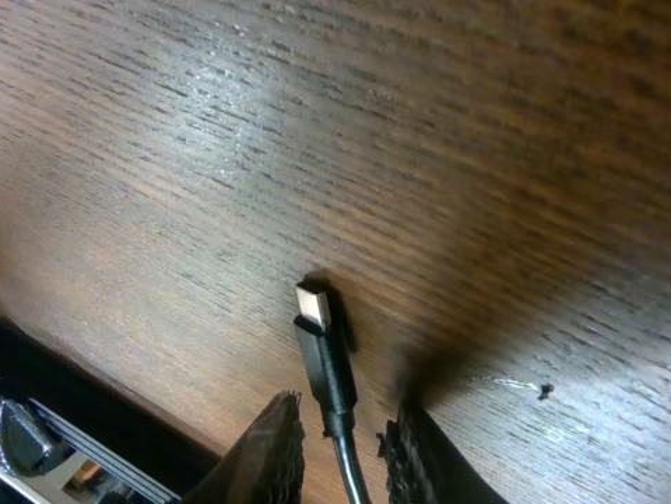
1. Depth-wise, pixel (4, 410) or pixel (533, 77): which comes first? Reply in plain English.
Pixel (533, 77) is the nearer one.
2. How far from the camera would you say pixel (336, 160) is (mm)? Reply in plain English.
The camera is 66mm from pixel (336, 160).
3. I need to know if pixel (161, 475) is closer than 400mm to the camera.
Yes
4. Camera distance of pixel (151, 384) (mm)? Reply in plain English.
It's roughly 175mm from the lens.
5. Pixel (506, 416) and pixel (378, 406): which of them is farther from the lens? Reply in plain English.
Pixel (378, 406) is further away.
